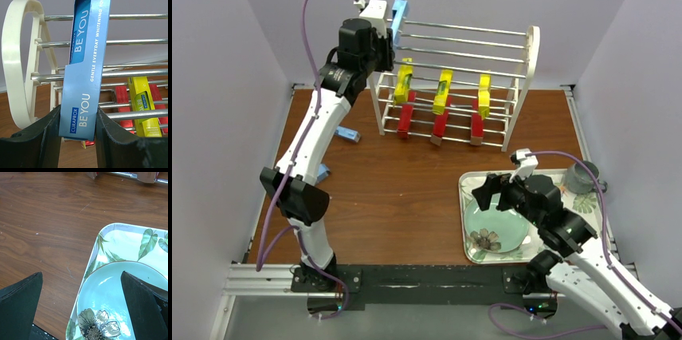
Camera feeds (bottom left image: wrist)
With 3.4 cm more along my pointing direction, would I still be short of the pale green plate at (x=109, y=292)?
yes
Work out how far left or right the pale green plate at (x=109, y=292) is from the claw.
That's 6.0 cm right.
